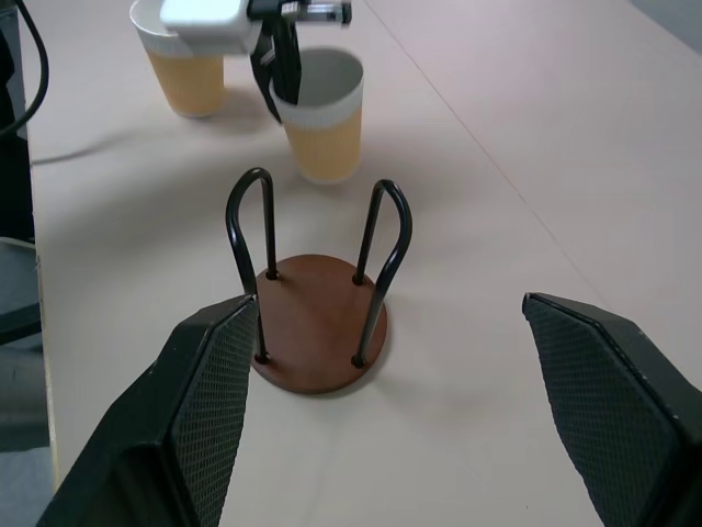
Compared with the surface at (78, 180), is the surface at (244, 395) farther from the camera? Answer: No.
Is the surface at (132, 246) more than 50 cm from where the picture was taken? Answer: No.
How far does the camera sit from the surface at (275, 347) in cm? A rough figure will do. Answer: 29 cm.
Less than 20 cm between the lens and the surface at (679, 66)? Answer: No.
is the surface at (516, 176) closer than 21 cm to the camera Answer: No.
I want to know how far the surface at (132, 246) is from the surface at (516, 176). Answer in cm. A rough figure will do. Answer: 34 cm.
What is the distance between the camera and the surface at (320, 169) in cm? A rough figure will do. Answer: 35 cm.
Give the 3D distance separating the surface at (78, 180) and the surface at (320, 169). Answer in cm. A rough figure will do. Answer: 20 cm.
